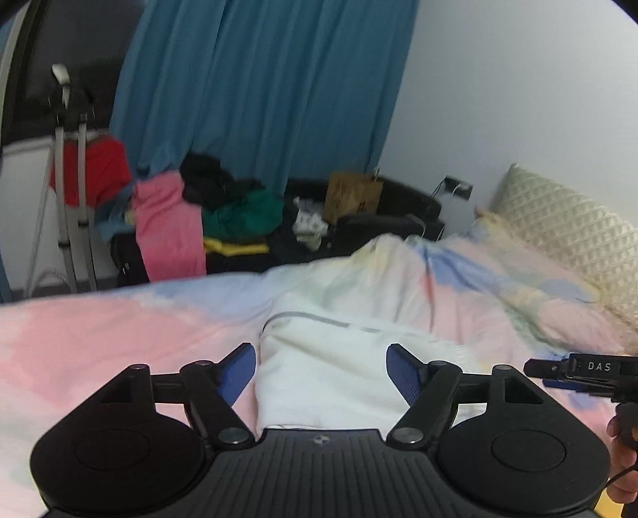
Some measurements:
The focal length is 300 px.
the quilted cream headboard camera distance	1044 mm
depth offset point (335, 169) relative to point (178, 177)	535 mm
closest between point (551, 181) and the metal stand	the metal stand
